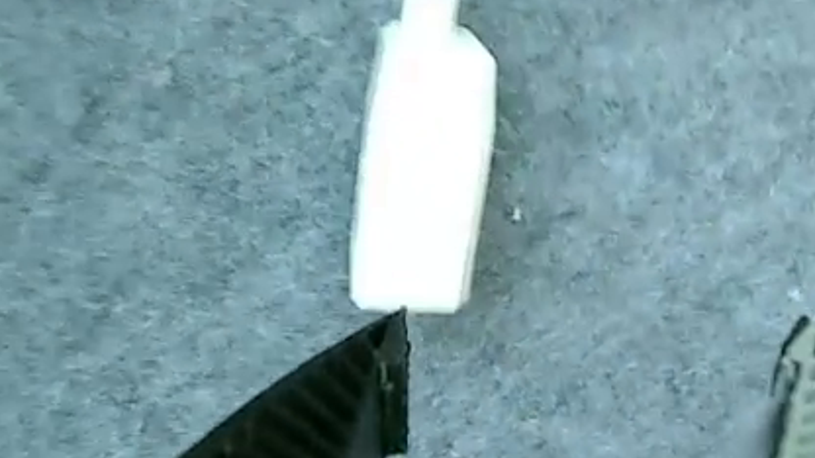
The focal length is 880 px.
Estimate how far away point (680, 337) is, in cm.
20.4
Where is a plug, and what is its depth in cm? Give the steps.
Location: (426, 151)
Edges: (363, 145), (491, 161)
Size in pixels = sqrt((491 - 363)^2 + (161 - 145)^2) = 129 px
Actual size: about 2.2 cm
Distance from the camera = focal length * actual size / size in pixels = 880 * 2.2 / 129 = 15.0 cm
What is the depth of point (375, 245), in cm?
15.4
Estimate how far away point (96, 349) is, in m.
0.19
